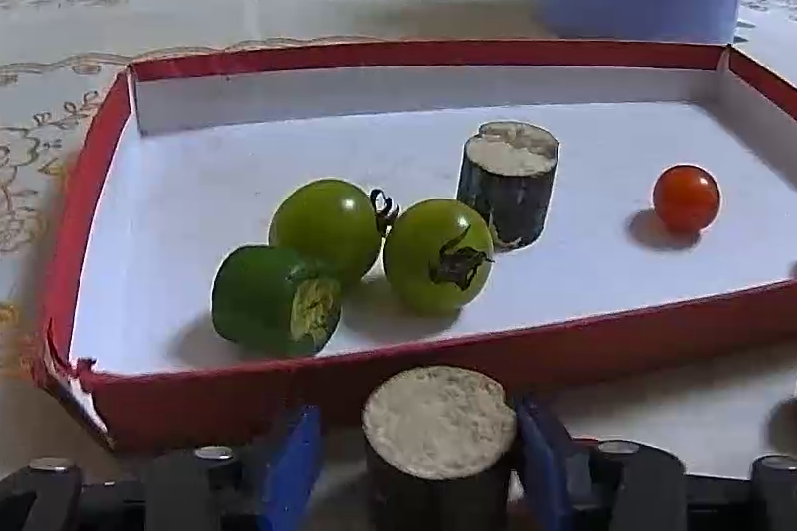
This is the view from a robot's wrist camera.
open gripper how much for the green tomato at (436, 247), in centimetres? 3
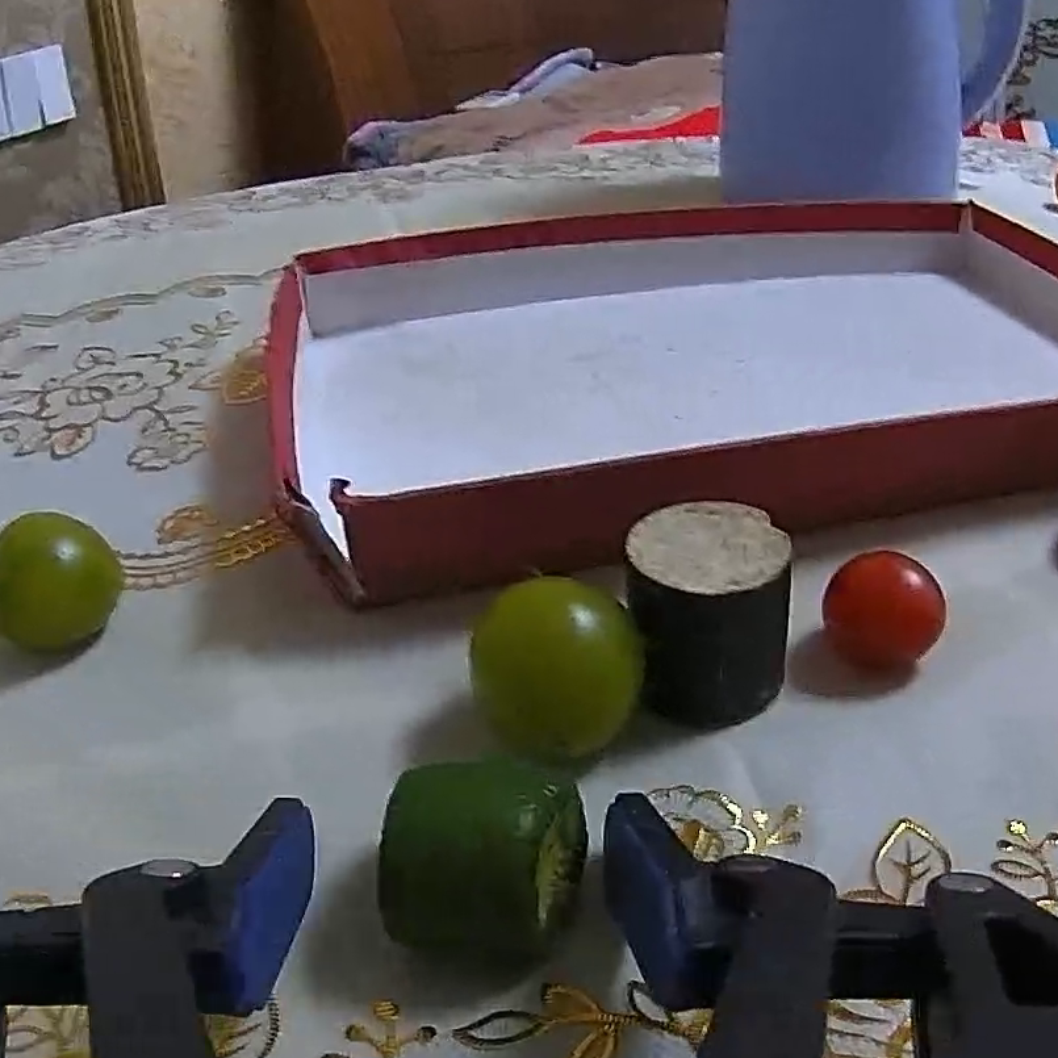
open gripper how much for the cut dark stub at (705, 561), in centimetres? 3
